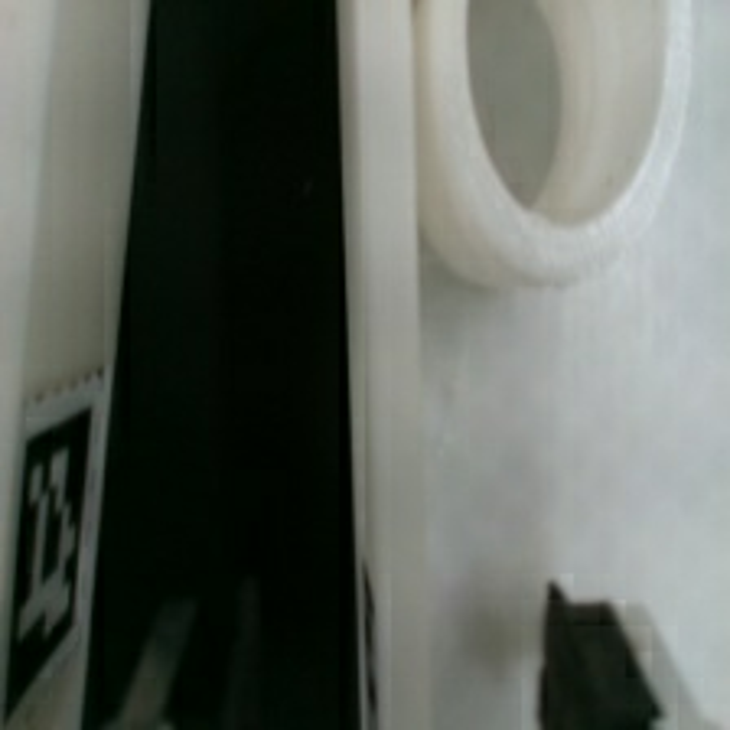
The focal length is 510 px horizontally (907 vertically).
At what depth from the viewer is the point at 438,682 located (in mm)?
92

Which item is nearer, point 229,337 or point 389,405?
point 389,405

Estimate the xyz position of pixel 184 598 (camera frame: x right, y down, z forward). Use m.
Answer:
(-0.032, 0.023, 0.089)

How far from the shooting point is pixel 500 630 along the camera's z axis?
92 mm

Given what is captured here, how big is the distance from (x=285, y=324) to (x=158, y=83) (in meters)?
0.03

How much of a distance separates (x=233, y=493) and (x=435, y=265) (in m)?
0.04

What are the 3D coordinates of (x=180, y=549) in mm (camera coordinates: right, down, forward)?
(-32, 18, 88)

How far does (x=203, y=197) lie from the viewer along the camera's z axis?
8.7 cm

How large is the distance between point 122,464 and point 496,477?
64 millimetres

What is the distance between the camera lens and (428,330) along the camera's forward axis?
3.50 inches

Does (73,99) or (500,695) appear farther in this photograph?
(500,695)

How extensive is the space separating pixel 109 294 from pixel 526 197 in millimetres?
70

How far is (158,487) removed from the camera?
0.288ft

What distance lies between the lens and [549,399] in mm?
92

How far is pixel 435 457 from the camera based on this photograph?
0.09 meters

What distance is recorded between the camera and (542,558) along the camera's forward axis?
0.304 feet

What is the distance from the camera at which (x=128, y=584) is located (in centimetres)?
8.7

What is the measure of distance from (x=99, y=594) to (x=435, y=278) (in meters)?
0.06

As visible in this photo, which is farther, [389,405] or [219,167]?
[219,167]

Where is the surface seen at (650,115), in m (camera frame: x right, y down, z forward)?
(0.036, -0.018, 0.066)
